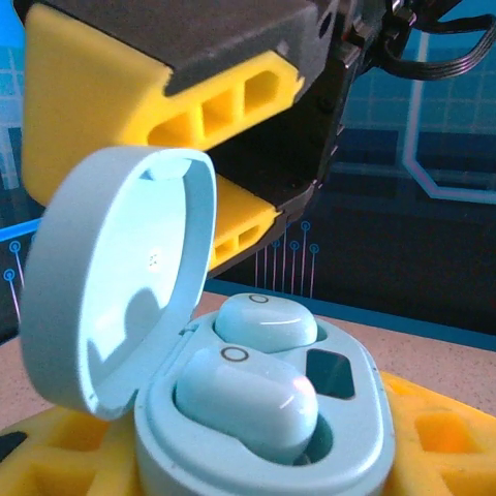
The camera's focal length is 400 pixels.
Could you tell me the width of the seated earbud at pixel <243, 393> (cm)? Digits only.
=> 1.2
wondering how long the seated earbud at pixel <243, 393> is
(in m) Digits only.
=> 0.019
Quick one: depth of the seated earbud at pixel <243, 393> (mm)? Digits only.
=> 52
